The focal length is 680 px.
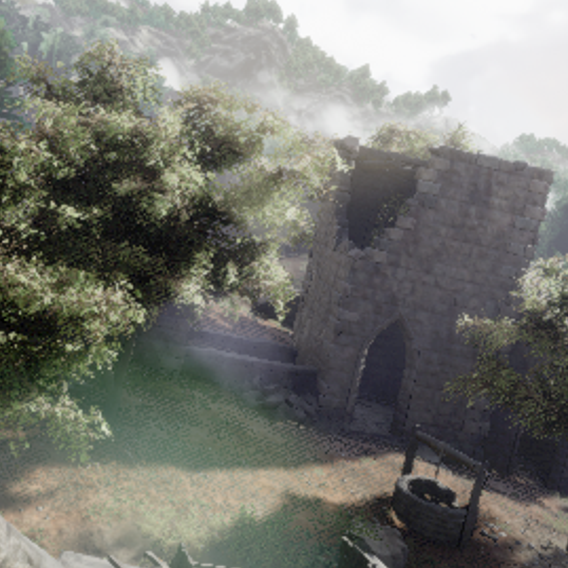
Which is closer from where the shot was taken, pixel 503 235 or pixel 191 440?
pixel 191 440

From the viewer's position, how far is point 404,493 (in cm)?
1640

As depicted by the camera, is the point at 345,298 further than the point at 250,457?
Yes

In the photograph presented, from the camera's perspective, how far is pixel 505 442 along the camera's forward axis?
2516 cm

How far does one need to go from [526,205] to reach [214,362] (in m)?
11.6

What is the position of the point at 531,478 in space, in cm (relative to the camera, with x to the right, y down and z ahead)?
(920, 728, 2624)

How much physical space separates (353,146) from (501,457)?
41.3ft

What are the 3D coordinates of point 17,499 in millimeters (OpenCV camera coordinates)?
(-5153, 4145, 12859)

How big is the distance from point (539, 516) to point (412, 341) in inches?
247

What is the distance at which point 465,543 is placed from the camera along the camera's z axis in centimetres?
1612

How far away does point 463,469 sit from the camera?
22.5 meters

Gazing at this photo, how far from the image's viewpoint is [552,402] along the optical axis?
16468 millimetres

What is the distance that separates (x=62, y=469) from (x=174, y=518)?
2719 millimetres

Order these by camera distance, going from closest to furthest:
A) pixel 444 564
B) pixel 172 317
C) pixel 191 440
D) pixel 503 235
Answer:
pixel 444 564 < pixel 191 440 < pixel 172 317 < pixel 503 235

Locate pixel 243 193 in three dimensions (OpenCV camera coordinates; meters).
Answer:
(-0.88, -1.93, 14.21)

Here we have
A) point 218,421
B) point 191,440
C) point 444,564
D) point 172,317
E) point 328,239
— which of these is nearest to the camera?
point 444,564

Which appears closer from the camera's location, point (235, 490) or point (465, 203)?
point (235, 490)

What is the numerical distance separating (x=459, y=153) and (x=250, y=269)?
960 cm

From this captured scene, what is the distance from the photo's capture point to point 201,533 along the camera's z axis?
12.9 m

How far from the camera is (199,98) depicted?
1644 centimetres

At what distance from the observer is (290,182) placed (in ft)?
46.4

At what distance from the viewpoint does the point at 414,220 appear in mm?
22067

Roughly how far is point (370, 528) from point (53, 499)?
6.70 meters
